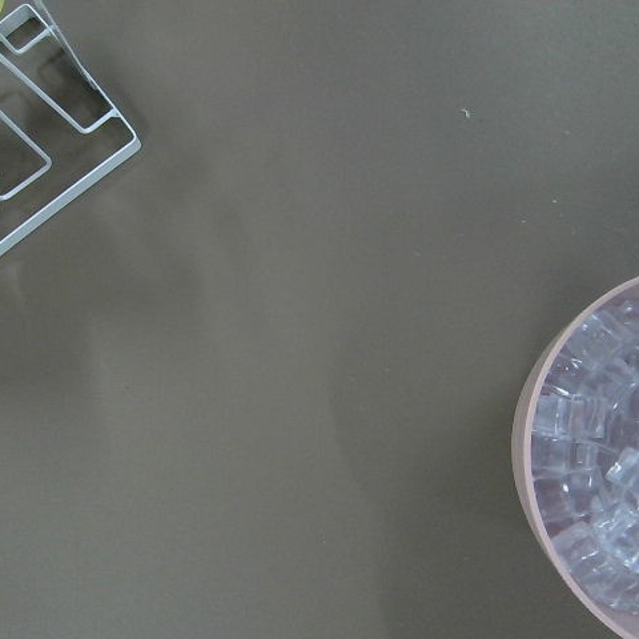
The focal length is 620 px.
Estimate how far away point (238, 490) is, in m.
0.397
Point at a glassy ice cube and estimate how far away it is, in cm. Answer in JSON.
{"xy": [577, 418], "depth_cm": 33.4}
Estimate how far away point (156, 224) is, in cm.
42.3
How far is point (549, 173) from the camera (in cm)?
41.9
